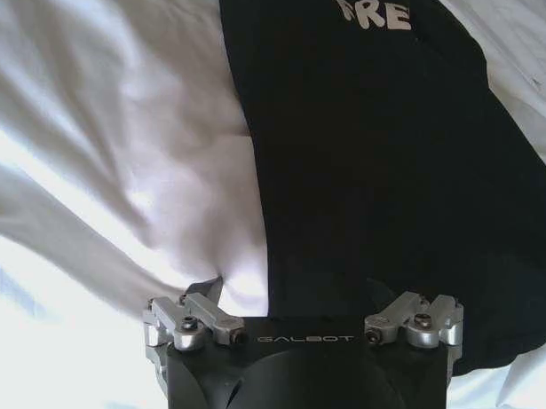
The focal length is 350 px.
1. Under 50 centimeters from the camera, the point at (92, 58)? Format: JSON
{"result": true}
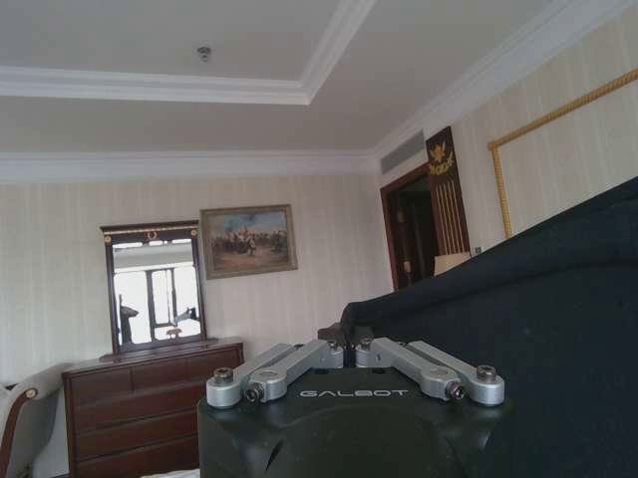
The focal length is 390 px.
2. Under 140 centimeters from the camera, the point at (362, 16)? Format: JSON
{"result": false}
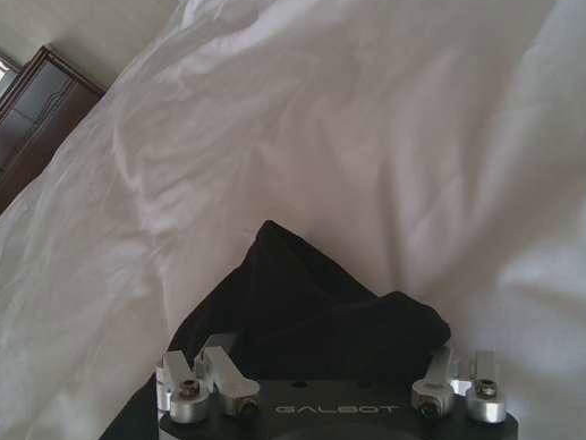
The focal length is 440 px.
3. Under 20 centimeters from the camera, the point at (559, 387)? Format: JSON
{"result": true}
